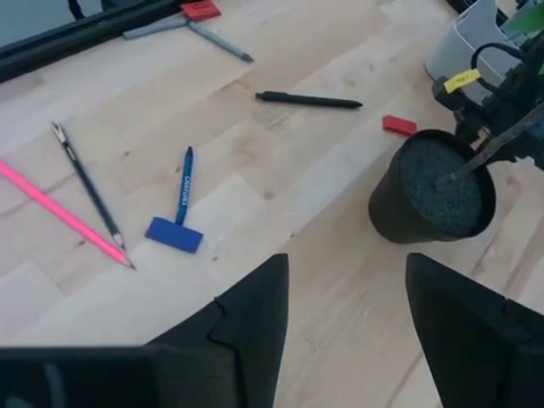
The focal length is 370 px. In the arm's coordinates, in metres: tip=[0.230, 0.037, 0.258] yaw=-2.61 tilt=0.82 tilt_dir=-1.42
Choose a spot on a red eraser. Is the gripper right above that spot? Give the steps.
Red eraser: pixel (400, 125)
Going straight down, the gripper lands at: (219, 333)
Gap right in the picture ~ 0.217 m
Gap up in the picture ~ 0.281 m
Picture right, in the arm's axes = (cos(yaw), sin(yaw)) = (cos(-2.61), sin(-2.61)) = (-0.862, -0.507)
Picture up, in the arm's axes = (-sin(yaw), cos(yaw)) = (0.507, -0.862)
Move = gap right * picture right + gap up * picture up = 0.217 * (-0.862, -0.507) + 0.281 * (0.507, -0.862) = (-0.045, -0.352) m
Target = tip + move = (0.230, 0.037) + (-0.045, -0.352) = (0.185, -0.315) m
Length of the move = sqrt((-0.045)**2 + (-0.352)**2) = 0.355 m
Lined up (within 0.02 m)? 0.355 >= 0.02, so no
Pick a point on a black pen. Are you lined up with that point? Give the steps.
Black pen: pixel (308, 101)
Going straight down, the gripper lands at: (219, 333)
Gap right in the picture ~ 0.082 m
Gap up in the picture ~ 0.284 m
Picture right, in the arm's axes = (cos(yaw), sin(yaw)) = (cos(-2.61), sin(-2.61)) = (-0.862, -0.507)
Picture up, in the arm's axes = (-sin(yaw), cos(yaw)) = (0.507, -0.862)
Move = gap right * picture right + gap up * picture up = 0.082 * (-0.862, -0.507) + 0.284 * (0.507, -0.862) = (0.073, -0.286) m
Target = tip + move = (0.230, 0.037) + (0.073, -0.286) = (0.303, -0.249) m
Length of the move = sqrt(0.073**2 + (-0.286)**2) = 0.295 m
Lined up (within 0.02 m)? 0.295 >= 0.02, so no
